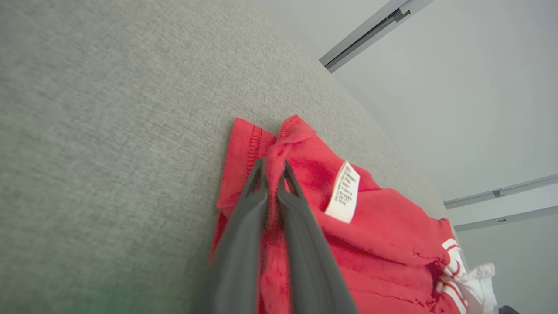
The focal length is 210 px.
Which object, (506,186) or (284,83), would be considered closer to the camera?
(284,83)

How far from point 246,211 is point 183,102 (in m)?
0.08

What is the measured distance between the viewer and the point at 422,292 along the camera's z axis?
20.5 cm

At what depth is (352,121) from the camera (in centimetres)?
28.0

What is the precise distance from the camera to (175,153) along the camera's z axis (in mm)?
103

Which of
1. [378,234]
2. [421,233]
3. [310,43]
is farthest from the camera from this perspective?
[310,43]

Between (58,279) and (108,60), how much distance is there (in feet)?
0.30

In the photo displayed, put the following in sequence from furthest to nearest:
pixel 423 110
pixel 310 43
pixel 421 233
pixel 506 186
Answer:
pixel 506 186, pixel 423 110, pixel 310 43, pixel 421 233

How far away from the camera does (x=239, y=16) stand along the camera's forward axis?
20.3cm

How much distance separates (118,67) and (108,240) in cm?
7.8

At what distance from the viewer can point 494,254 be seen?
1135 mm

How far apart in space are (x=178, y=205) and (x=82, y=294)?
0.138ft

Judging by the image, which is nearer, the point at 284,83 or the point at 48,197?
the point at 48,197

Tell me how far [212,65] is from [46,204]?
113 mm

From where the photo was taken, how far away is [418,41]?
0.56m

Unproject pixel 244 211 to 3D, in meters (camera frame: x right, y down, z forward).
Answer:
(-0.011, 0.020, 0.072)

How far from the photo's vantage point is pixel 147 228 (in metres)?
0.09

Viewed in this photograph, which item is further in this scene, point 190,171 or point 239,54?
point 239,54

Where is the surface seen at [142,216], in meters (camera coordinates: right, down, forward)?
(-0.054, 0.026, 0.085)

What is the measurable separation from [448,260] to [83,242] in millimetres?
323

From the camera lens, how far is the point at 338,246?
0.14m

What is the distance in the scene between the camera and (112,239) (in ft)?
0.25

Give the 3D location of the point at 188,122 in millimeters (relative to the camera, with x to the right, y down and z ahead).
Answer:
(-48, -15, 114)
